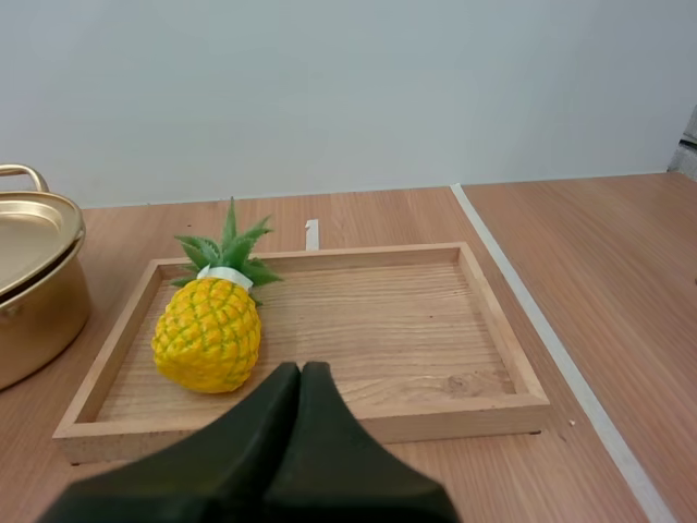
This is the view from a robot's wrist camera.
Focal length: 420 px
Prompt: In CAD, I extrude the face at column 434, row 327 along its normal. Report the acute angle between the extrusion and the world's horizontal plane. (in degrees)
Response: 89 deg.

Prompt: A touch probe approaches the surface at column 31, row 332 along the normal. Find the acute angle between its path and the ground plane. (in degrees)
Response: 11 deg.

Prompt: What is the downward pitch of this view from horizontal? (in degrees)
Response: 36 deg.

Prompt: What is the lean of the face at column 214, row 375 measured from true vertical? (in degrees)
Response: 4 deg.

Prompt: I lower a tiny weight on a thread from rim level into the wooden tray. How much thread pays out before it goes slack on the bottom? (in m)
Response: 0.016 meters.

